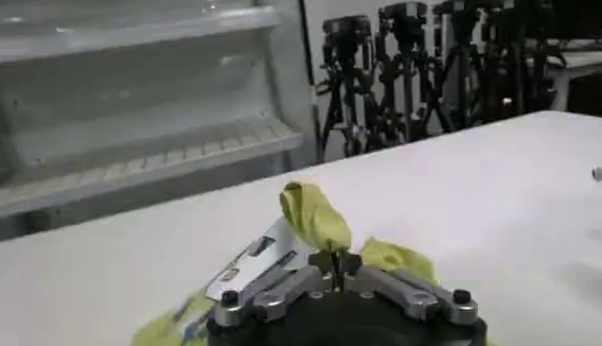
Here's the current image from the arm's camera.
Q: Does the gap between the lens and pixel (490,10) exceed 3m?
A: No.
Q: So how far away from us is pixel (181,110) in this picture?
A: About 1.32m.
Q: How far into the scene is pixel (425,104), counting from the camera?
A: About 1.53m.
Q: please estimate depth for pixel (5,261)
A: About 0.49m.
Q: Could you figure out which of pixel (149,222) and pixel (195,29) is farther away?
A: Pixel (195,29).
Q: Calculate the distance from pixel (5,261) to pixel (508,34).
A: About 1.66m.
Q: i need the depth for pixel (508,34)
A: About 1.37m.
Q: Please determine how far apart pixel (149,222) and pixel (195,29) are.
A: About 0.61m.
